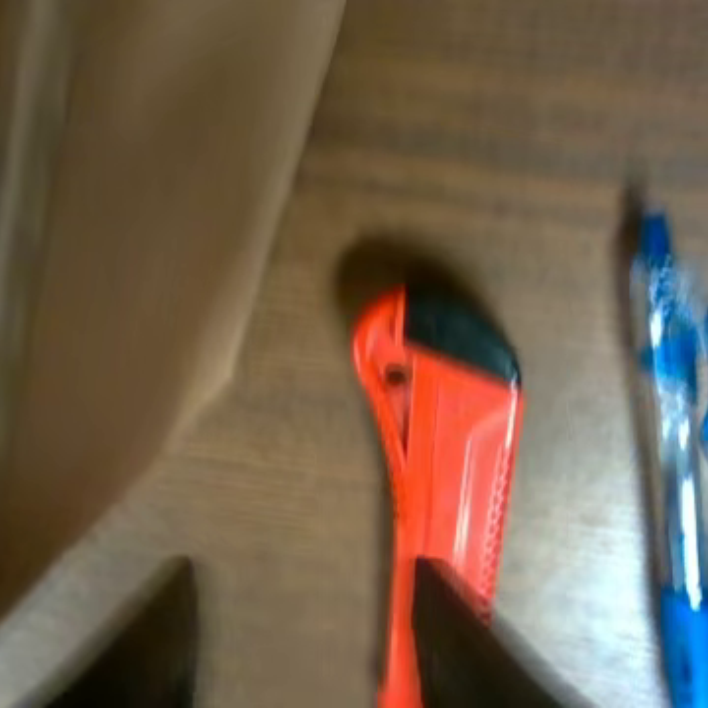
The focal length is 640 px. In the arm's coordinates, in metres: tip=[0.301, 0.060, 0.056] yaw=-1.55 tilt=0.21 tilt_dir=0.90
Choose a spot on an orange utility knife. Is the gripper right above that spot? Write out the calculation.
Orange utility knife: pixel (435, 360)
Going straight down, the gripper lands at: (355, 410)
Gap right in the picture ≈ 0.018 m
Gap up in the picture ≈ 0.019 m
Picture right, in the arm's axes = (cos(yaw), sin(yaw)) = (cos(-1.55), sin(-1.55)) = (0.021, -1.000)
Picture up, in the arm's axes = (-sin(yaw), cos(yaw)) = (1.000, 0.021)
Move = gap right * picture right + gap up * picture up = 0.018 * (0.021, -1.000) + 0.019 * (1.000, 0.021) = (0.019, -0.018) m
Target = tip + move = (0.301, 0.060) + (0.019, -0.018) = (0.320, 0.042) m
Distance to move = sqrt(0.019^2 + (-0.018)^2) = 0.026 m
Lined up (within 0.02 m)? 0.026 >= 0.02, so no
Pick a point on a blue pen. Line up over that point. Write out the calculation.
Blue pen: pixel (679, 335)
Going straight down, the gripper lands at: (355, 410)
Gap right in the picture ≈ 0.070 m
Gap up in the picture ≈ 0.025 m
Picture right, in the arm's axes = (cos(yaw), sin(yaw)) = (cos(-1.55), sin(-1.55)) = (0.021, -1.000)
Picture up, in the arm's axes = (-sin(yaw), cos(yaw)) = (1.000, 0.021)
Move = gap right * picture right + gap up * picture up = 0.070 * (0.021, -1.000) + 0.025 * (1.000, 0.021) = (0.026, -0.069) m
Target = tip + move = (0.301, 0.060) + (0.026, -0.069) = (0.327, -0.009) m
Distance to move = sqrt(0.026^2 + (-0.069)^2) = 0.074 m
Already lined up (within 0.02 m)? 0.074 >= 0.02, so no
